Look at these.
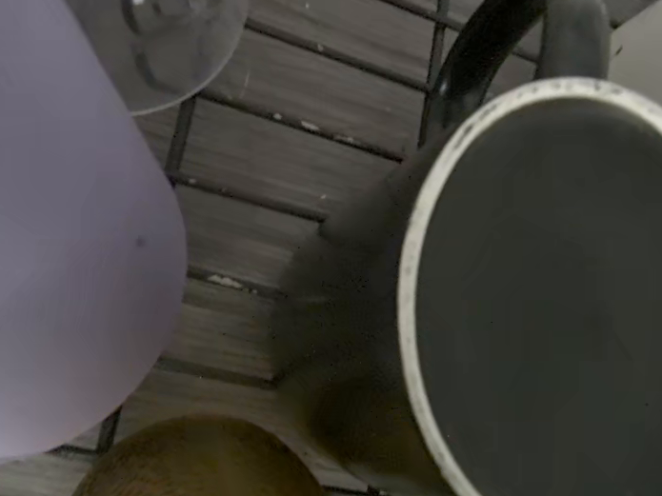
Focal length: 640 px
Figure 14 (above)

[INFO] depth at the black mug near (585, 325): 10.8 cm.
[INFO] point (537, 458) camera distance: 10.2 cm.
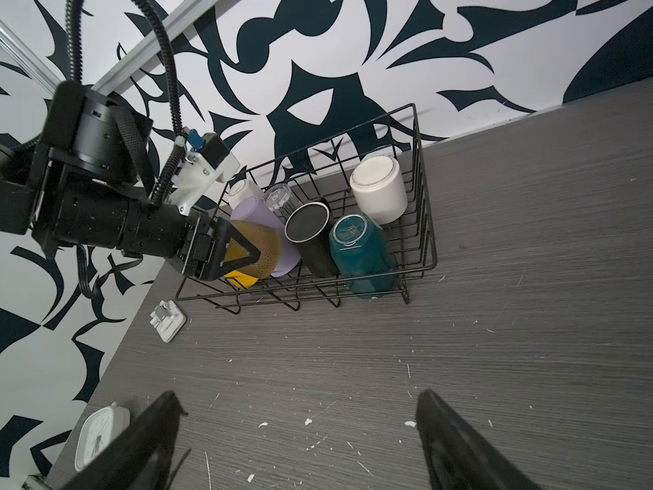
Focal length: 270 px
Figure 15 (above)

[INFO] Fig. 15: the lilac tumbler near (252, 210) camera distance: 44.2 cm.
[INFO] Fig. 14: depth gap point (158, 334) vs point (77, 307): 3.9 cm.
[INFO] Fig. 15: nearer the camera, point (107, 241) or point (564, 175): Point (107, 241).
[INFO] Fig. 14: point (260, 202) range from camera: 21.8 cm.
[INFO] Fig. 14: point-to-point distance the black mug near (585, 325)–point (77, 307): 8.7 cm.
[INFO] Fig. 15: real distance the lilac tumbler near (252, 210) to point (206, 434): 35.2 cm.
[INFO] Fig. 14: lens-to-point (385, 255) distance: 10.6 cm.
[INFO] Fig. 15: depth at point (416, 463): 31.4 cm.
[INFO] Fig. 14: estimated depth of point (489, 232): 10.5 cm.
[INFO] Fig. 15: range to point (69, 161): 20.9 cm.
